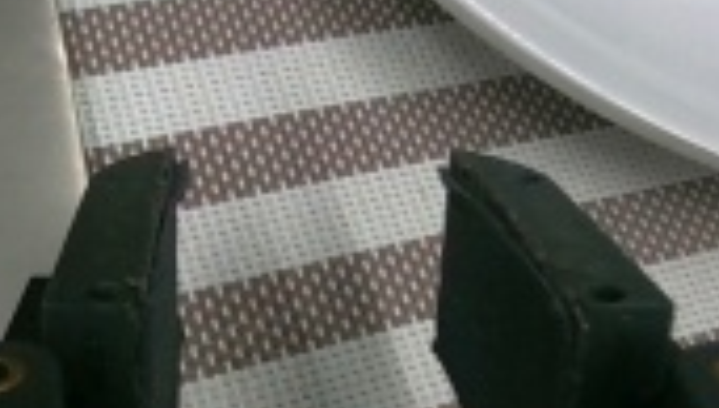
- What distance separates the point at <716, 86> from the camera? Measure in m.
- 0.147 meters
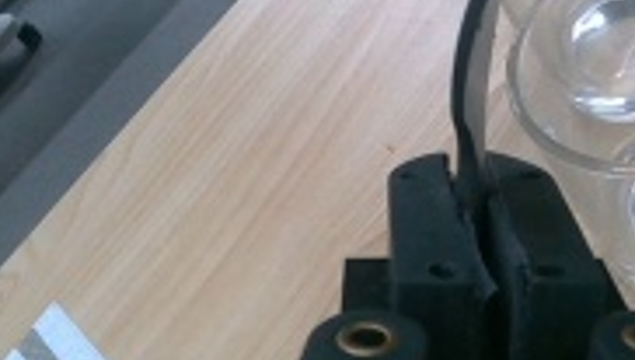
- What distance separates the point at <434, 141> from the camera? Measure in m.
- 0.298 meters
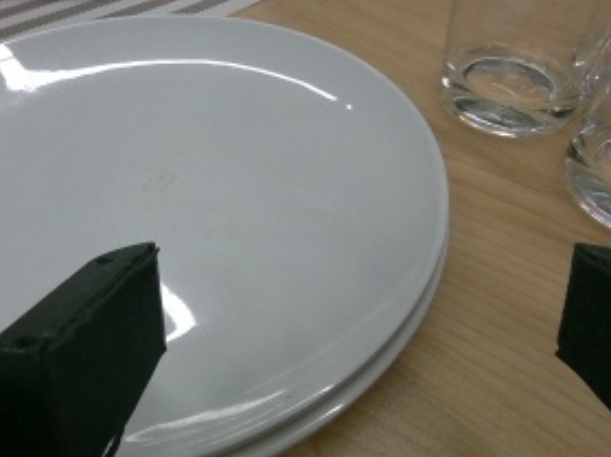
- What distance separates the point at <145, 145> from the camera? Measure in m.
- 0.188 meters
